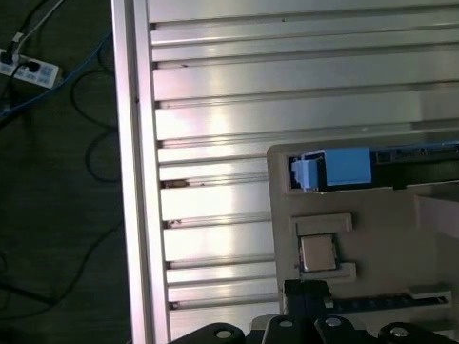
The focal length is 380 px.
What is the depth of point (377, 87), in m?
0.39
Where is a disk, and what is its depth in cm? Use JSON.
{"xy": [387, 168], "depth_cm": 22.4}
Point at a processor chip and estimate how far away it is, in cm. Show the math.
Position in the image: (315, 252)
Edge pixels: (316, 235), (320, 271)
Apparent size = √((320 - 316)² + (271 - 235)²) = 36 px
Real size ≈ 3.3 cm
Distance from the camera = focal length × real size / apparent size = 380 × 3.3 / 36 = 34.8 cm
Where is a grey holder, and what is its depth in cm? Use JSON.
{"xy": [394, 243], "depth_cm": 37.0}
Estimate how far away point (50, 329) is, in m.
1.17
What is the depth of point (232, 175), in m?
0.38
